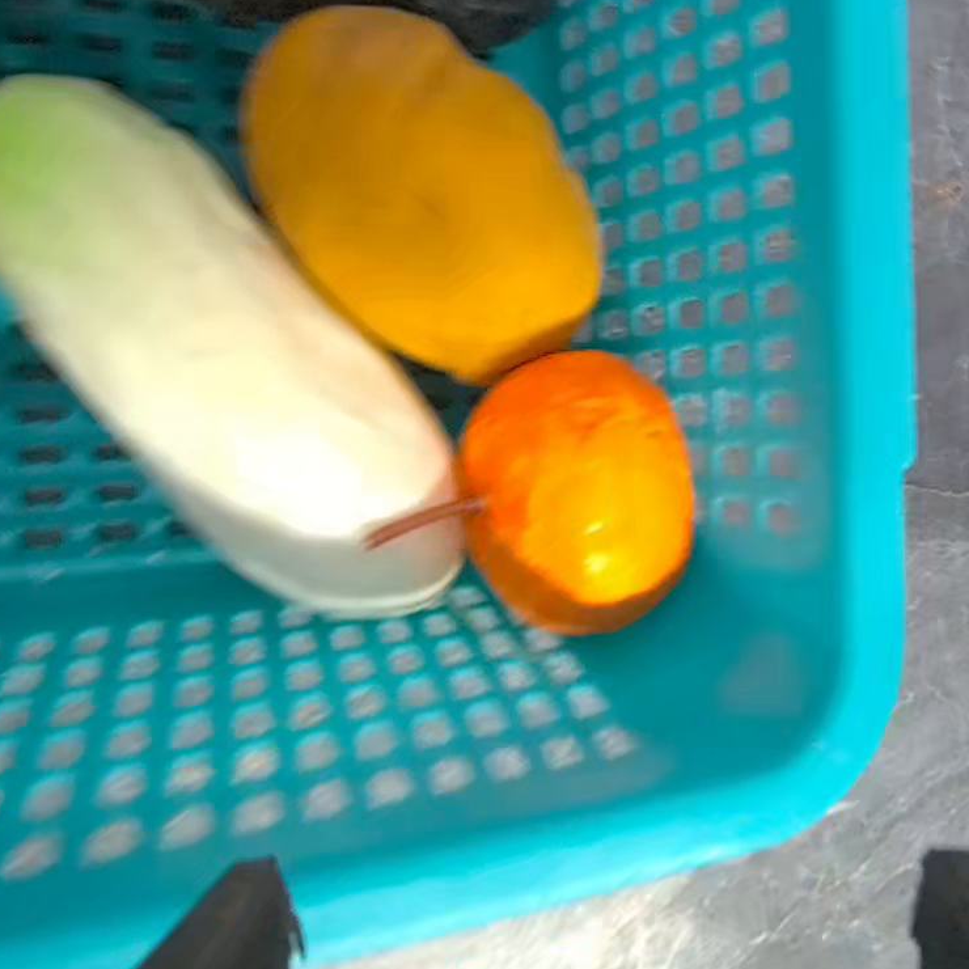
The longest side of the yellow mango at 418,190 is approximately 8.4 centimetres.
The camera sees the yellow mango at 418,190 at a depth of 17.9 centimetres.
Width-wise, the yellow mango at 418,190 comes in at 5.9 centimetres.
